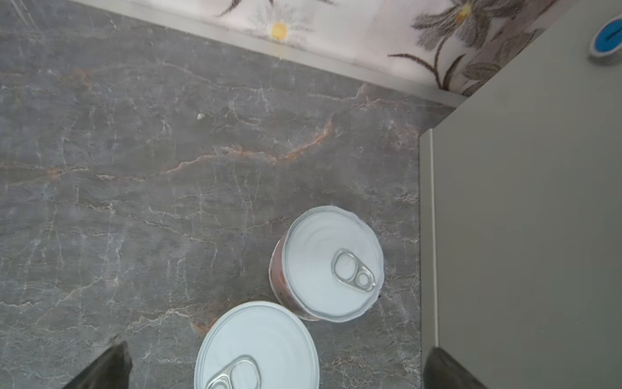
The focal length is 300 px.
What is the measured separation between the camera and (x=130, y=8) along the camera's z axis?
1.020ft

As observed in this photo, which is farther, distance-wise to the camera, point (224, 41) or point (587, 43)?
point (224, 41)

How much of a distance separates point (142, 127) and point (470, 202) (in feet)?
0.974

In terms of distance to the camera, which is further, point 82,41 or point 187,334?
point 82,41

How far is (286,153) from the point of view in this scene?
300mm

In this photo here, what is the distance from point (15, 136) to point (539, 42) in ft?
1.388

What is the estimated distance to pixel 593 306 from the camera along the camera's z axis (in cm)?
16.5

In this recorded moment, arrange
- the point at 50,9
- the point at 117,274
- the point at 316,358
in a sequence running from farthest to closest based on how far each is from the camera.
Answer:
the point at 50,9
the point at 117,274
the point at 316,358

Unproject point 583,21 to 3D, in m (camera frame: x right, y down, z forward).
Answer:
(0.163, -0.099, 0.201)

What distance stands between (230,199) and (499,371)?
0.225 meters

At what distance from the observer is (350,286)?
0.212m

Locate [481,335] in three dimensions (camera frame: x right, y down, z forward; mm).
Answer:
(116, 91, 224)

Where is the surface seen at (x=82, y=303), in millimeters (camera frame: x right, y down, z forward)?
(-176, 78, 209)

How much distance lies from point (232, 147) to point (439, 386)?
0.245 m

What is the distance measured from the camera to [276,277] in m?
0.224

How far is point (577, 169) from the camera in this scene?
0.186 m

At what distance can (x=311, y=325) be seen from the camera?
254mm

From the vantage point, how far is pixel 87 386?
0.070 meters

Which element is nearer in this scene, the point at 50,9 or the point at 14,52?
the point at 14,52

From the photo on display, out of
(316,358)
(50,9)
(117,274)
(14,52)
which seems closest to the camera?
(316,358)

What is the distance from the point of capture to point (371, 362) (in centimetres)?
25.9

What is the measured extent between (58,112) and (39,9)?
12.3 centimetres

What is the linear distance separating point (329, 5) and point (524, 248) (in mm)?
283
